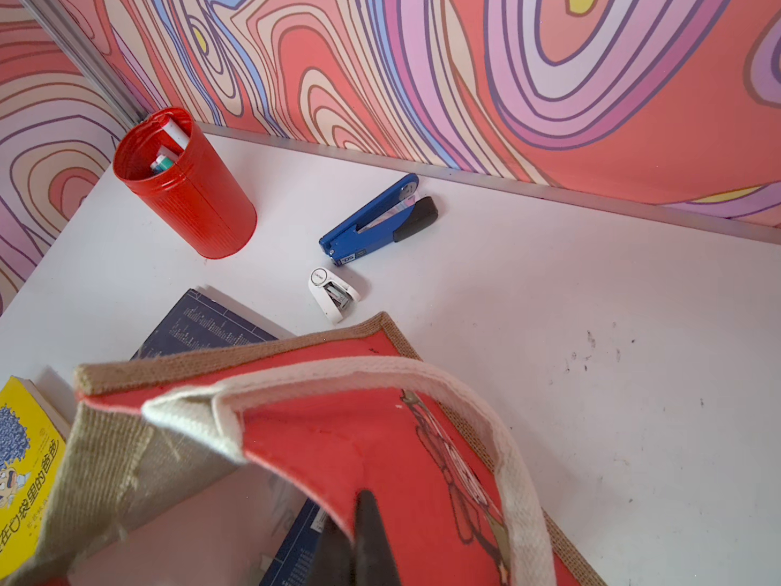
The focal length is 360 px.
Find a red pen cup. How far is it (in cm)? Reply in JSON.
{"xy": [194, 194], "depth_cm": 43.0}
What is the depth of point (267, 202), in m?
0.555
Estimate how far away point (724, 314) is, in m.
0.364
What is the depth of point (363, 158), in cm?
56.6
